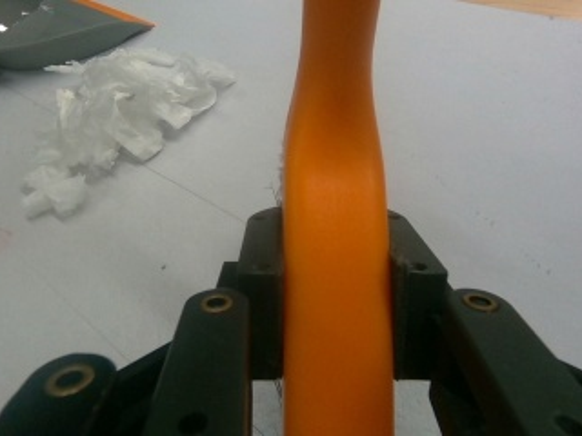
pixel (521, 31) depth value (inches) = 13
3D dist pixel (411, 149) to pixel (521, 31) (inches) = 7
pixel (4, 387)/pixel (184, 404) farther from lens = pixel (4, 387)
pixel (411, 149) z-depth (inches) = 10
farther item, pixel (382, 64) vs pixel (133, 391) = pixel (382, 64)
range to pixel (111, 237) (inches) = 9
